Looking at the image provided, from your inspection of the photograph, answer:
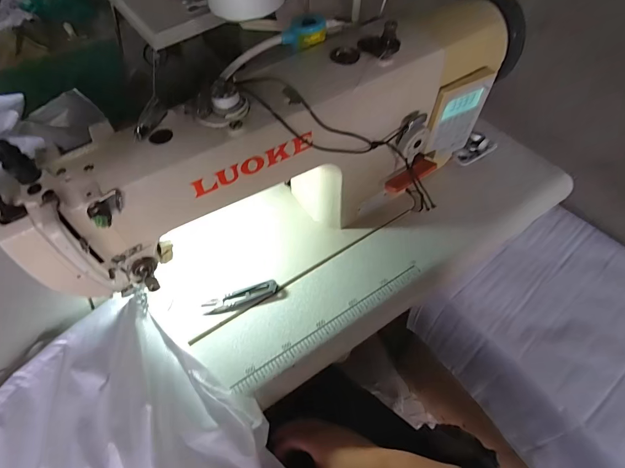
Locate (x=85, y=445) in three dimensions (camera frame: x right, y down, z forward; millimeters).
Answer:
(-246, 229, 343)

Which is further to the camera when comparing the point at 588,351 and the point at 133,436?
the point at 588,351

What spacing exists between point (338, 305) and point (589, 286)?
54.6cm

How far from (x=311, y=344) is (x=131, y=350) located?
0.719 ft

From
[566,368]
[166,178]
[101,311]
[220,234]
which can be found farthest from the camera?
[566,368]

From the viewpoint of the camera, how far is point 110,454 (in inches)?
12.94

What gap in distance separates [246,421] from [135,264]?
20.4 cm

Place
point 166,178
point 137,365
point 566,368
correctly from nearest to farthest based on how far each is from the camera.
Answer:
point 166,178, point 137,365, point 566,368

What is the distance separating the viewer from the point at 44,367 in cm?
37.9

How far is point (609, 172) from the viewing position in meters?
0.877

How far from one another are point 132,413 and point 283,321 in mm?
195

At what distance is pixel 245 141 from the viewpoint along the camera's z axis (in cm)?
30.9

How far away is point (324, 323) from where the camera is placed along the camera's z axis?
1.398 ft

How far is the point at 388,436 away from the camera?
57.5 centimetres

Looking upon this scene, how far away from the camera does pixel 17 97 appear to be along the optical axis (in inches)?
44.14

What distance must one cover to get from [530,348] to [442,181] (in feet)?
1.060

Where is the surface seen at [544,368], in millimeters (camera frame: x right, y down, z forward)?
(375, 221, 577)

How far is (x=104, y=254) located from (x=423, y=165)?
403 millimetres

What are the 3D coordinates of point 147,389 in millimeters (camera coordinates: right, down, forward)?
(-188, 176, 367)

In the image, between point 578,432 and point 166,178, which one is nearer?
point 166,178

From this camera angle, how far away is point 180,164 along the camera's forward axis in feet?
0.966

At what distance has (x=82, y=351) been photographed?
0.398 m

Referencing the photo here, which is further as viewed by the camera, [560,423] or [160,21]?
[160,21]
